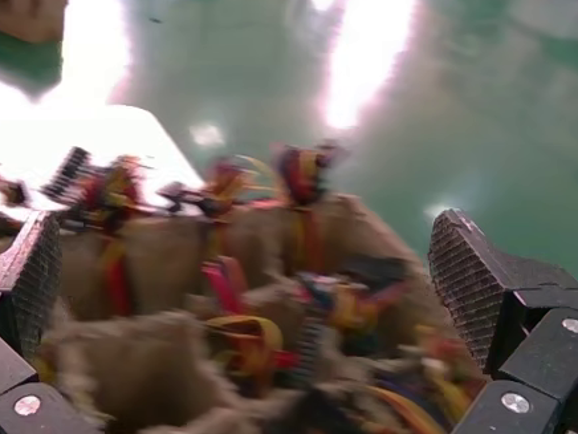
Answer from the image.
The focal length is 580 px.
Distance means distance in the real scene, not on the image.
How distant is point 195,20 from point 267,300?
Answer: 308.4 centimeters
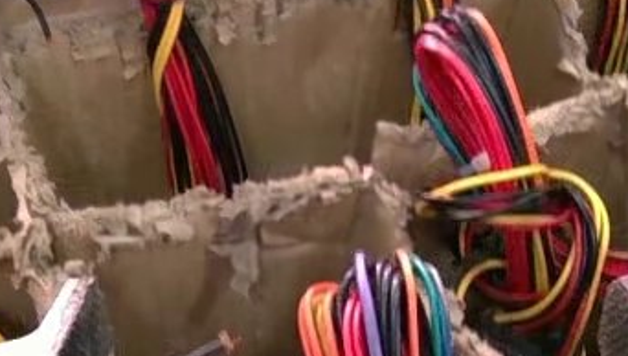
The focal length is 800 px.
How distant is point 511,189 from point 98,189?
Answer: 14.0 centimeters
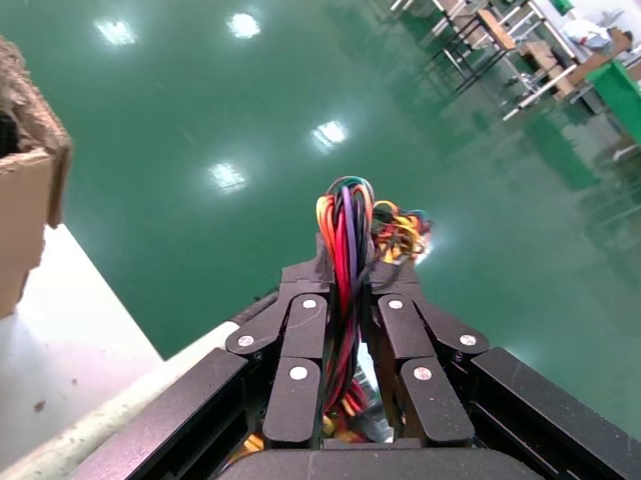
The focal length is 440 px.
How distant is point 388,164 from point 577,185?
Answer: 177.6 centimeters
